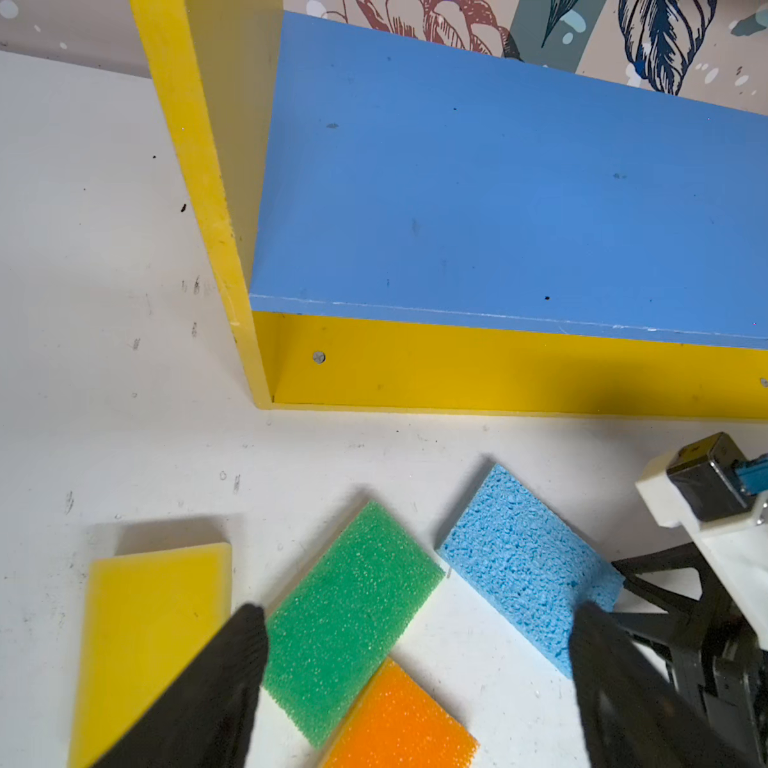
Question: Would 'it's to the right of the blue sponge at (514, 550)' be a correct hint for locating the green-topped sponge at (338, 622) in this photo?
Answer: no

Question: Suppose an object were set at the exact midpoint of the blue sponge at (514, 550) and the green-topped sponge at (338, 622). Would it show up right of the blue sponge at (514, 550) in the image?
Answer: no

